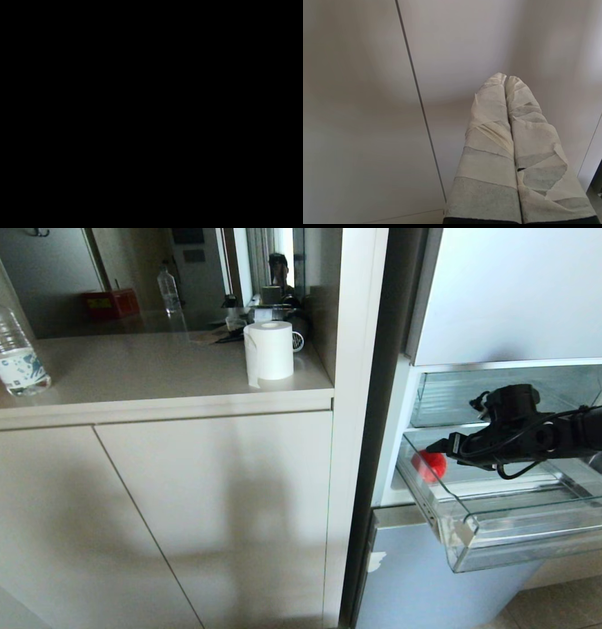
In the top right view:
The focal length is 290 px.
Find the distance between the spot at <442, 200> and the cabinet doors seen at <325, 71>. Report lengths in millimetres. Somewhere around 570 mm.
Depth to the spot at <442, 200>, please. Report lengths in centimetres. It's roughly 94.6 cm from the lens.
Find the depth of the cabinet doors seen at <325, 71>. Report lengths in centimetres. It's about 53.5 cm away.
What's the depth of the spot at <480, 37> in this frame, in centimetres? I'd estimate 52.7 cm.
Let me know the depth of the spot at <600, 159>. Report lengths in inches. Looks like 36.6 in.
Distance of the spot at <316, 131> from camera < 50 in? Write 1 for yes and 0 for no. 1
